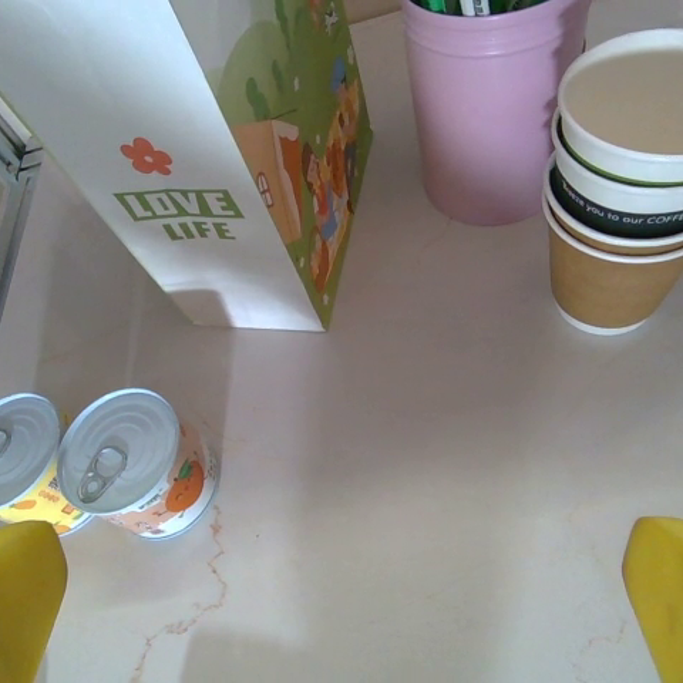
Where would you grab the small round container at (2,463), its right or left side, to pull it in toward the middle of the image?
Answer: right
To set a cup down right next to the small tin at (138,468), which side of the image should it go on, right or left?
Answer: left
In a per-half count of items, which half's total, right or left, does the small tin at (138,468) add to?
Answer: left
